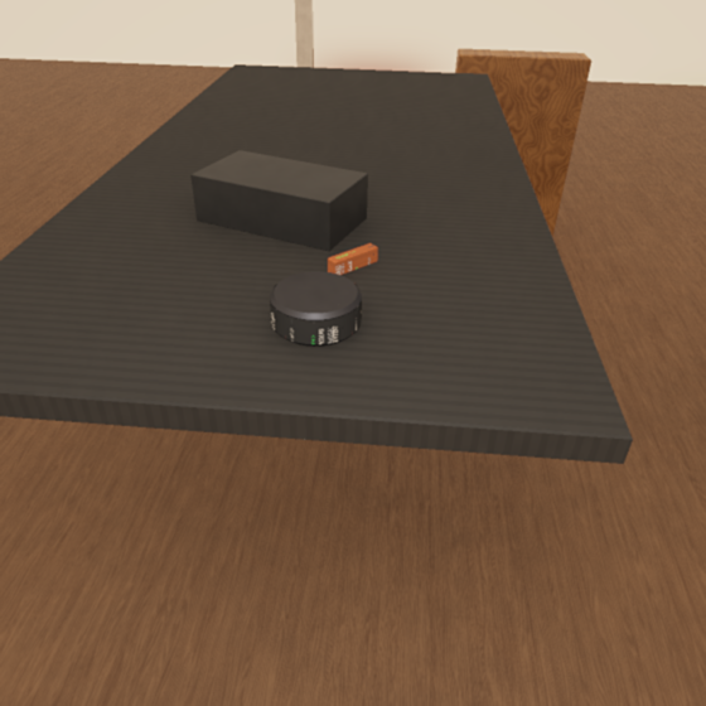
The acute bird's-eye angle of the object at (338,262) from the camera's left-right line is 39 degrees.
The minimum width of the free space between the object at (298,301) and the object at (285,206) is 10.8 cm.
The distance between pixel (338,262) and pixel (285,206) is 10.6 cm.
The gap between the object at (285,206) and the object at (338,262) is 3.9 cm.
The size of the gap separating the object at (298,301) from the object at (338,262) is 4.9 cm.
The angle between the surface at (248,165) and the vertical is 90 degrees.
